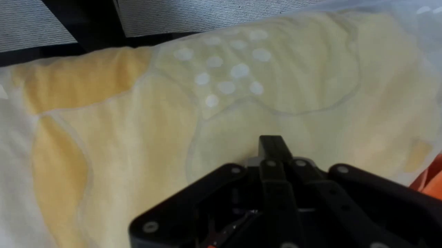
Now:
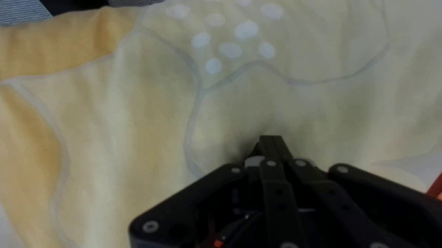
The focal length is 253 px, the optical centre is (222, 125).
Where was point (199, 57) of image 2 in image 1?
[200, 93]
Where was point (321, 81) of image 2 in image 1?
[301, 114]
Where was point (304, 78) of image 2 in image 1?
[287, 111]
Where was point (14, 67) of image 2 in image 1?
[53, 100]
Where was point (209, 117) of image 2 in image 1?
[206, 142]
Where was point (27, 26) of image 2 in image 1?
[63, 66]
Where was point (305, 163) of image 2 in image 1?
on the gripper
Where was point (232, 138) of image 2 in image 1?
[225, 160]
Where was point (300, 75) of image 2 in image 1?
[284, 109]
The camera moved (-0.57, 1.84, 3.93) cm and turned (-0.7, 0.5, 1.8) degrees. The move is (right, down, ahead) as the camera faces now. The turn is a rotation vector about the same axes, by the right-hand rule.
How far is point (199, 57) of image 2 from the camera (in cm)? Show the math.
Match in image 1: (200, 93)
Lens distortion: small
With the camera's turn undone = (200, 93) rotated by (0.7, -0.5, -1.8) degrees = (197, 91)
Parallax in y = 91 - 57 = 34 px
Pixels from centre = 91 - 125 = -34 px
Depth = (focal length * move down - pixels from centre * move ahead) / parallax = (253 * 1.84 - (-34) * 3.93) / 34 = (465.52 - (-133.62)) / 34 = 599.14 / 34 = 17.6 cm
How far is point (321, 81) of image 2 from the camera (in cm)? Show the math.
Match in image 1: (301, 114)
Lens distortion: small
With the camera's turn undone = (301, 114) rotated by (0.7, -0.5, -1.8) degrees = (298, 108)
Parallax in y = 108 - 81 = 27 px
Pixels from centre = 108 - 125 = -17 px
Depth = (focal length * move down - pixels from centre * move ahead) / parallax = (253 * 1.84 - (-17) * 3.93) / 27 = (465.52 - (-66.81)) / 27 = 532.33 / 27 = 19.7 cm
